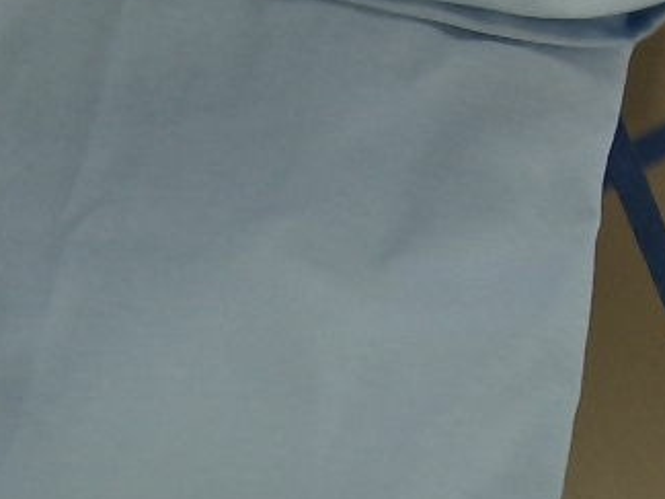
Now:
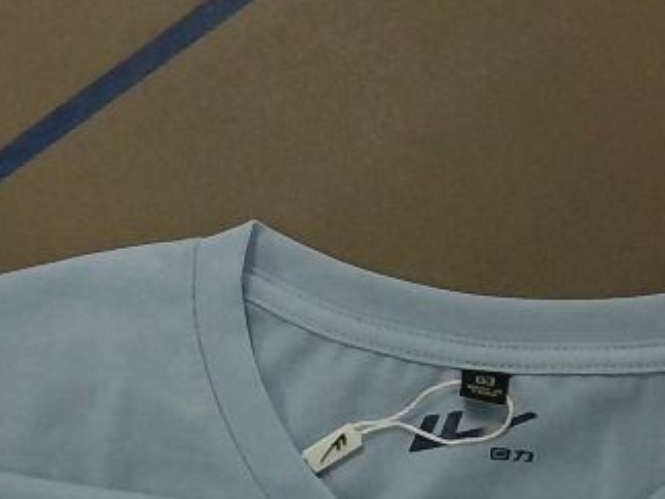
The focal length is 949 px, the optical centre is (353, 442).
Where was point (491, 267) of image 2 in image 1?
out of view
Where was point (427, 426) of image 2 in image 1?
out of view
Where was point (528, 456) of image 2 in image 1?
out of view
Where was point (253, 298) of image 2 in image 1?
out of view
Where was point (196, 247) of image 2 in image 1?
out of view
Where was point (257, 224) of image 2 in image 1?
out of view
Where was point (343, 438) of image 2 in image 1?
out of view
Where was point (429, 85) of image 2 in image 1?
out of view
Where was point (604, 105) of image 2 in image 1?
out of view
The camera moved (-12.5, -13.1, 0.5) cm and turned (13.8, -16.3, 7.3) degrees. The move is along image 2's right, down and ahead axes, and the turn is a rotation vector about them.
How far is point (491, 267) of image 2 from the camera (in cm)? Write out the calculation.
Match in image 1: out of view, so can't triangulate
Estimated depth ≈ 30.4 cm
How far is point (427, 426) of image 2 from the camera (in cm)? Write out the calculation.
Match in image 1: out of view, so can't triangulate
Estimated depth ≈ 30.0 cm
